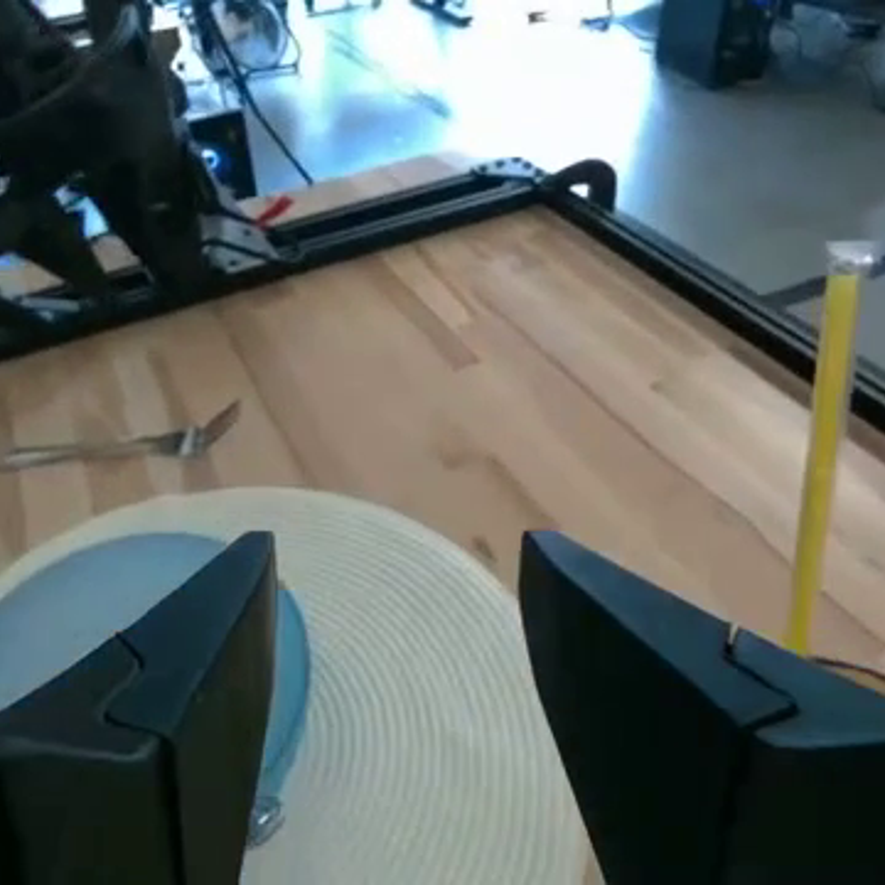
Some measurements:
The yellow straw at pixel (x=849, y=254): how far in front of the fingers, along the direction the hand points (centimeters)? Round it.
Along the gripper's pointing direction, the yellow straw at pixel (x=849, y=254) lies ahead of the fingertips by 10 cm.
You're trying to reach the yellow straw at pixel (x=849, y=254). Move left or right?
To line up with the yellow straw at pixel (x=849, y=254), the gripper must shift right.
